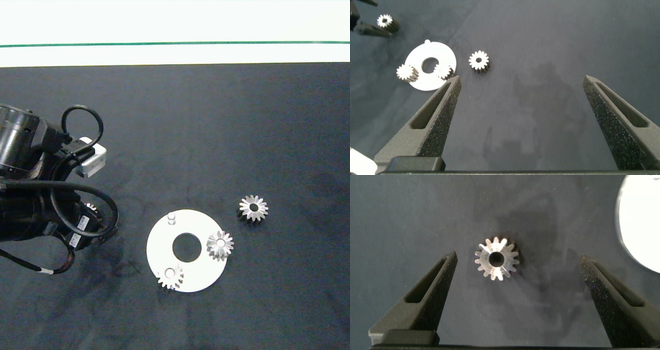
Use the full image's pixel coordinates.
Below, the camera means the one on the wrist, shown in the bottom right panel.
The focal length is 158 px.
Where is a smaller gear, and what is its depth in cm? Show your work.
Location: (497, 258)
Opposite edges: (484, 271), (511, 244)
Size in pixels = √((511 - 484)² + (271 - 244)²) = 38 px
Actual size ≈ 3.6 cm
Depth = focal length × actual size / size in pixels = 158 × 3.6 / 38 = 15.0 cm
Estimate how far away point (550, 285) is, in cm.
17.4
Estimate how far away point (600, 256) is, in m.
0.162
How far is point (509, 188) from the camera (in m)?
0.152
